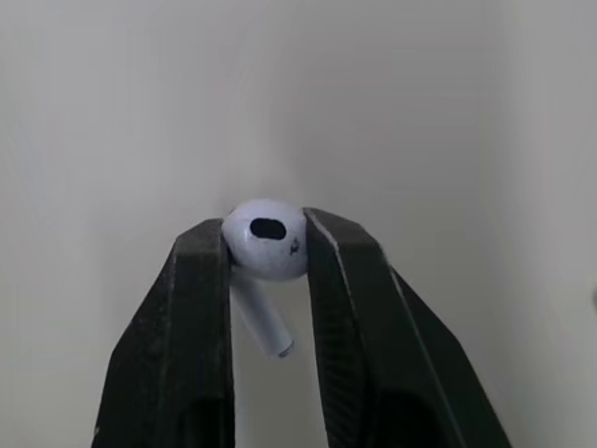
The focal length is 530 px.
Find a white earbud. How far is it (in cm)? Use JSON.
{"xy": [265, 230], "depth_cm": 9.4}
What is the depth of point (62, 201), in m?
0.116
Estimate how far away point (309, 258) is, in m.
0.091
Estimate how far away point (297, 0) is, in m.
0.108
